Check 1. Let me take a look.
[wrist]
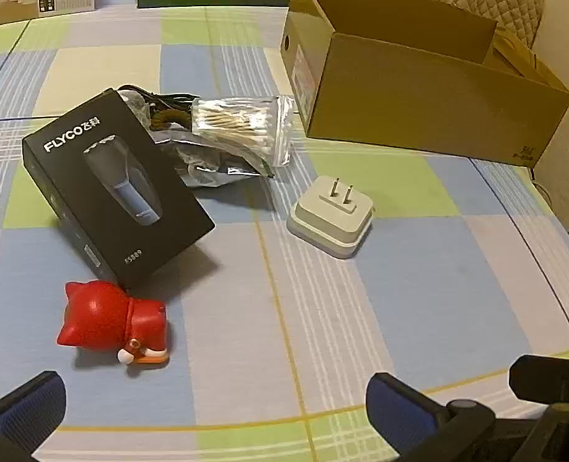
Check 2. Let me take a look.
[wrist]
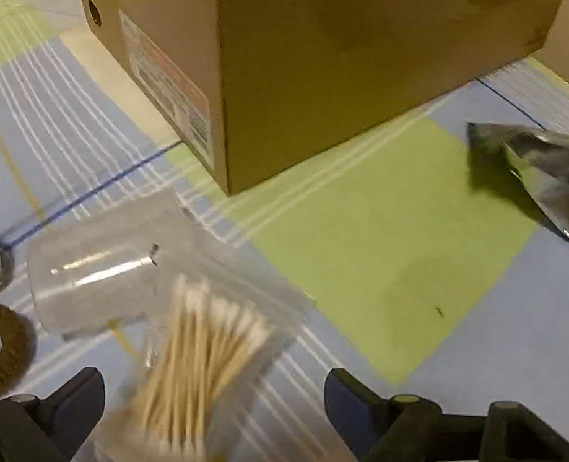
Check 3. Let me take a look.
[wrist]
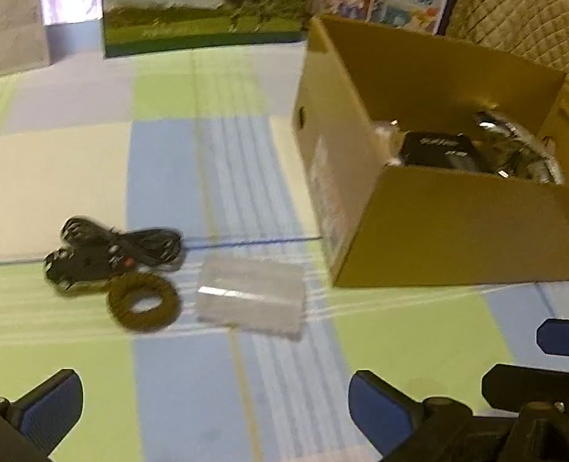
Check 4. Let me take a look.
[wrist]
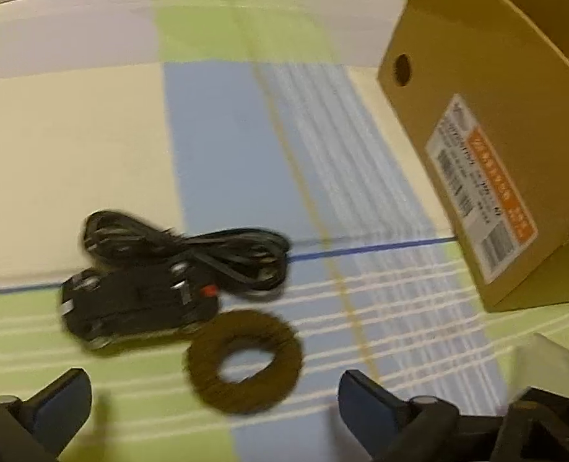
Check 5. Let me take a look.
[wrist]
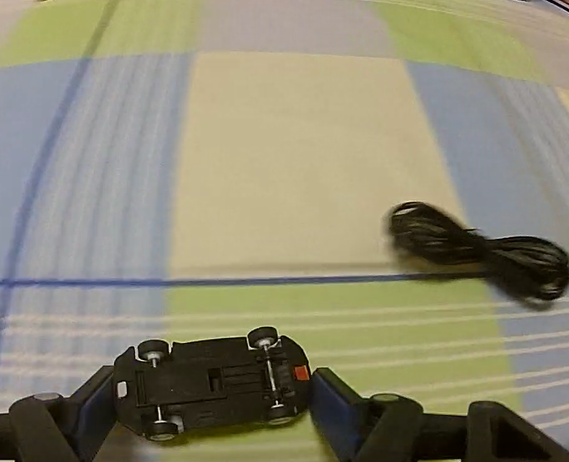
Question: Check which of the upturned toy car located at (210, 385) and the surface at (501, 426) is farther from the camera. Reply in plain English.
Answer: Comparing the surface at (501, 426) and the upturned toy car located at (210, 385), the more distant object is the upturned toy car located at (210, 385).

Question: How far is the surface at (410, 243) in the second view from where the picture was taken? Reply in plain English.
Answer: The range from the camera to the surface at (410, 243) in the second view is 229 millimeters.

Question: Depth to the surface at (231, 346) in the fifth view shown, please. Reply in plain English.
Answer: The surface at (231, 346) in the fifth view shown sits 150 millimeters from the camera.

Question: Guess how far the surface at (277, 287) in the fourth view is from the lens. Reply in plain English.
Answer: The z-distance from the camera to the surface at (277, 287) in the fourth view is 207 millimeters.

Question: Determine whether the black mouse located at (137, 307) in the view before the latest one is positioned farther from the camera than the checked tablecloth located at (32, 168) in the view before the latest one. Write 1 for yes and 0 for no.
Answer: 0

